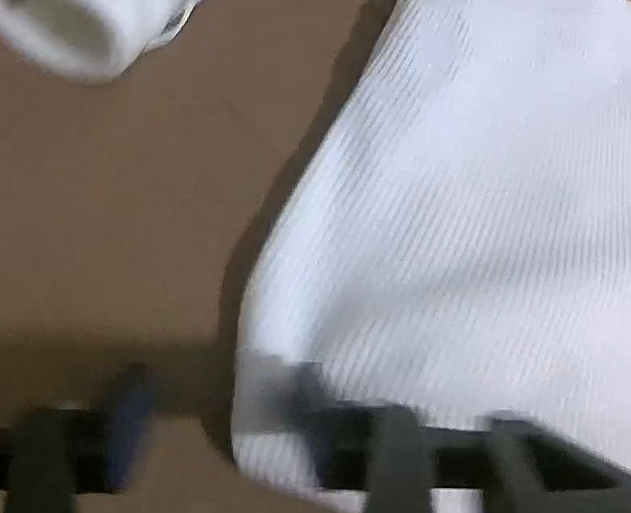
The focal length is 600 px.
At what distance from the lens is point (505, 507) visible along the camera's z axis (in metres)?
0.077

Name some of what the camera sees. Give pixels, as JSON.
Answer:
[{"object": "white ribbed garment", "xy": [547, 224]}]

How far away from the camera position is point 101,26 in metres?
0.180

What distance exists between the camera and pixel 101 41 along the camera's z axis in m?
0.184

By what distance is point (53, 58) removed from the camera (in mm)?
185

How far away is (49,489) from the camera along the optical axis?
0.237 feet
